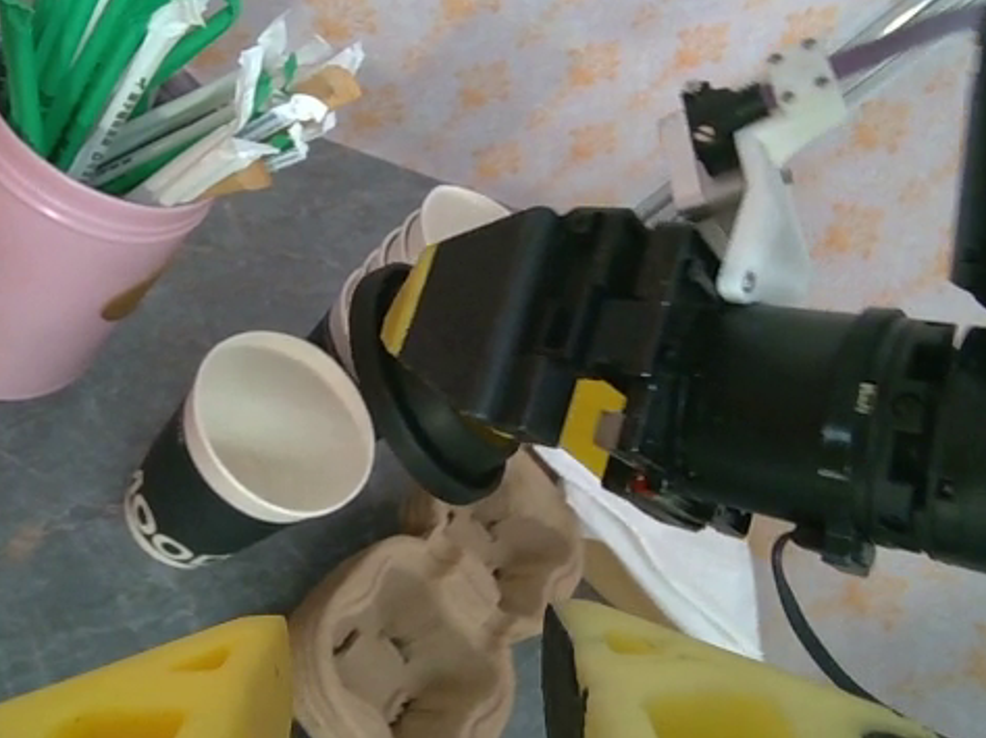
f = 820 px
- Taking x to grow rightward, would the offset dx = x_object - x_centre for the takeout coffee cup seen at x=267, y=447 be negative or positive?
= negative
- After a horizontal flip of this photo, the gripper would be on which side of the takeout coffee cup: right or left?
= left
